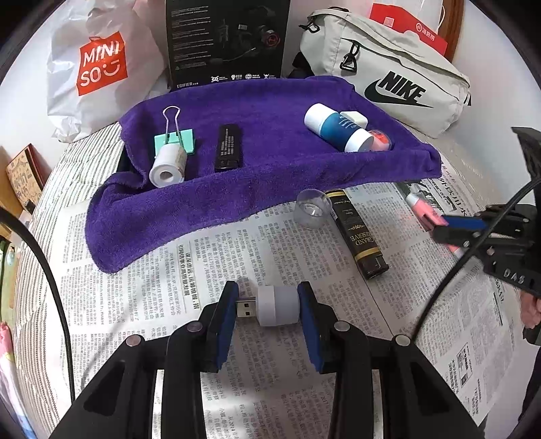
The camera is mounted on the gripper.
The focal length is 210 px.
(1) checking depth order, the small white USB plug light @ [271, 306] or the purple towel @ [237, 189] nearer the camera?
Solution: The small white USB plug light.
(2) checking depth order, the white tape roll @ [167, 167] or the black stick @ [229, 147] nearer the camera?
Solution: The white tape roll.
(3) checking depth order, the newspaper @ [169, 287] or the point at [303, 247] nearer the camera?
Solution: The newspaper @ [169, 287].
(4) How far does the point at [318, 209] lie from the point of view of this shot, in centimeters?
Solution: 14.9 centimeters.
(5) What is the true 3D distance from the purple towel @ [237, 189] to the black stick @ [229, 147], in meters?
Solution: 0.067 meters.
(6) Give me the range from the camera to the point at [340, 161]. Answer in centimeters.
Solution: 14.9 centimeters.
